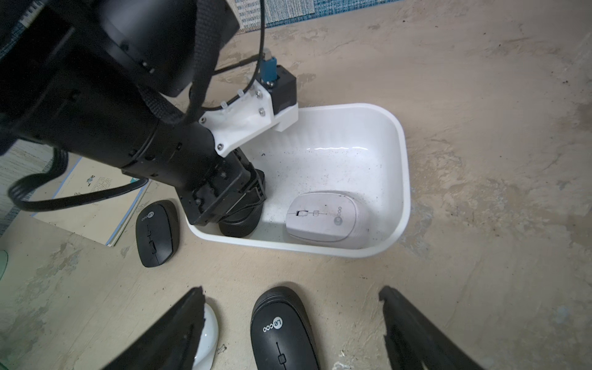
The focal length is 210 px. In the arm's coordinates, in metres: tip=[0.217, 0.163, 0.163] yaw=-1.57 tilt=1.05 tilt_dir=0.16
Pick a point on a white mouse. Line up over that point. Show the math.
White mouse: at (323, 220)
Where the gripper would land: (332, 314)
Gap right in the image: about 0.002 m
Gap up in the image: about 0.084 m
Image right, in the arm's axes = (cos(yaw), sin(yaw)) = (cos(-1.57), sin(-1.57)) = (0.001, -1.000)
Image up, in the arm's axes = (-sin(yaw), cos(yaw)) = (1.000, 0.001)
Move = gap right * image right + gap up * image up = 0.002 * (0.001, -1.000) + 0.084 * (1.000, 0.001) = (0.084, -0.002) m
Target = tip + move = (0.217, 0.163) + (0.084, -0.002) = (0.301, 0.161) m
Distance to move = sqrt(0.084^2 + (-0.002)^2) = 0.084 m
Lined up already (within 0.02 m)? 0.084 >= 0.02, so no
